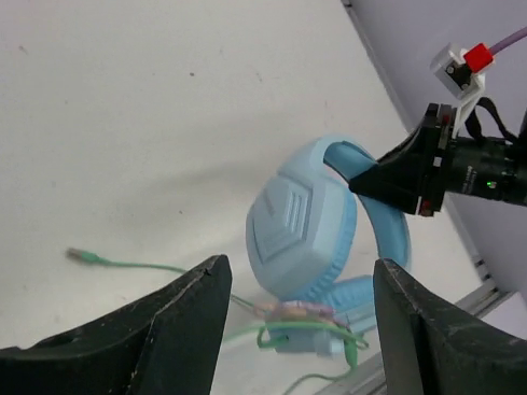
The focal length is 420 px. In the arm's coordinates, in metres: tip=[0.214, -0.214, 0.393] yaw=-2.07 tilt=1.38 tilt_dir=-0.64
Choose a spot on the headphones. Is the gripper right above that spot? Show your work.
Headphones: pixel (303, 216)
Going straight down, the gripper lands at: (96, 363)
Error right in the picture ≈ 0.082 m
Error up in the picture ≈ 0.092 m
Picture right, in the arm's axes = (cos(yaw), sin(yaw)) = (cos(-2.07), sin(-2.07)) = (-0.479, -0.878)
Picture up, in the arm's axes = (-sin(yaw), cos(yaw)) = (0.878, -0.479)
Move = error right · picture right + error up · picture up = 0.082 · (-0.479, -0.878) + 0.092 · (0.878, -0.479) = (0.041, -0.116) m
Goal = tip + move = (0.214, -0.214) + (0.041, -0.116) = (0.255, -0.330) m
Length of the move = √(0.041² + (-0.116)²) = 0.123 m
Lined up (within 0.02 m)? 0.123 ≥ 0.02, so no
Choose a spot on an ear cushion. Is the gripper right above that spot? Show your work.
Ear cushion: pixel (309, 294)
Going straight down, the gripper lands at: (96, 363)
Error right in the picture ≈ 0.106 m
Error up in the picture ≈ 0.041 m
Picture right, in the arm's axes = (cos(yaw), sin(yaw)) = (cos(-2.07), sin(-2.07)) = (-0.479, -0.878)
Picture up, in the arm's axes = (-sin(yaw), cos(yaw)) = (0.878, -0.479)
Move = error right · picture right + error up · picture up = 0.106 · (-0.479, -0.878) + 0.041 · (0.878, -0.479) = (-0.015, -0.113) m
Goal = tip + move = (0.214, -0.214) + (-0.015, -0.113) = (0.199, -0.327) m
Length of the move = √((-0.015)² + (-0.113)²) = 0.114 m
Lined up (within 0.02 m)? 0.114 ≥ 0.02, so no
